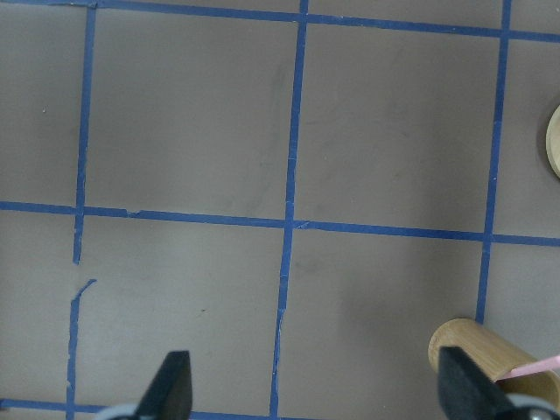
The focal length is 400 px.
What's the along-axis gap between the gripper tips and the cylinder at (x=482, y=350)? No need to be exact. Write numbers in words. Two hundred thirty-one millimetres.
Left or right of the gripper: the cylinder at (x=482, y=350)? Right.
